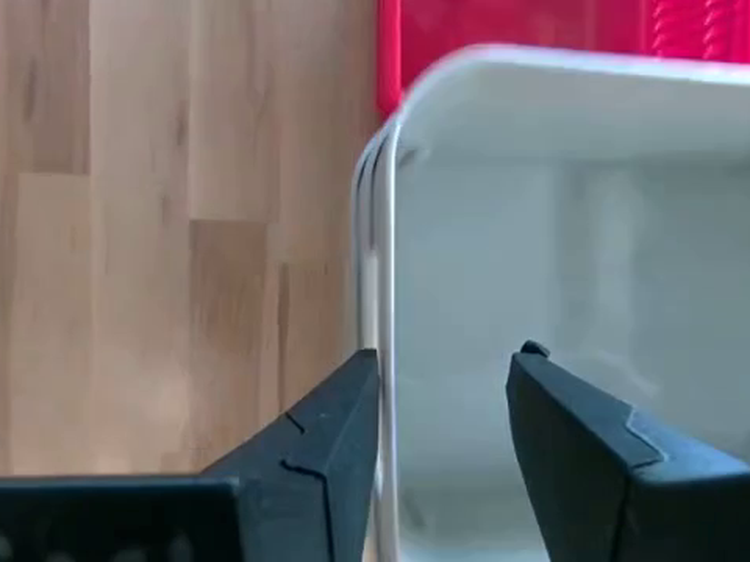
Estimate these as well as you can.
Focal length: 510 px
Q1. How much should the hand move in the plane perpendicular to the gripper's axis to point right at the red basket located at x=703, y=30 in centimeters?
A1. right by 16.4 and up by 9.0

Q2. From the tips of the fingers, how far forward along the approach axis is the red basket located at x=703, y=30 in centimeters? Number only.
A2. 22.2

Q3. Report the distance the white basket located at x=624, y=208 lies ahead of the fingertips along the gripper's heading. In centimeters, please. Number only.
A3. 18.5

